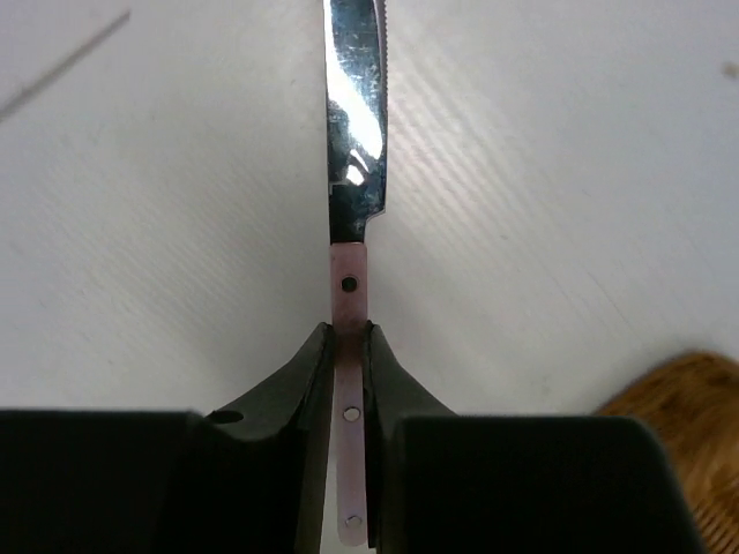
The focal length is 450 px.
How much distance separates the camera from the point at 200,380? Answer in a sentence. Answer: It's 8.3 inches away.
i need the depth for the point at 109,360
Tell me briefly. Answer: Looks like 8.1 inches.
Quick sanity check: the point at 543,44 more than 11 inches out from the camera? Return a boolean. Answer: false
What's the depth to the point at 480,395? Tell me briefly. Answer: Close to 8.6 inches.
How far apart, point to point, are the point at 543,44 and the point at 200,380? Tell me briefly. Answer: Roughly 8.2 inches in a straight line.
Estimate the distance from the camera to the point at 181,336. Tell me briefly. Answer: 8.1 inches from the camera.
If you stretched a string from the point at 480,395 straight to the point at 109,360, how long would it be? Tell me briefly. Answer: Approximately 6.9 inches.
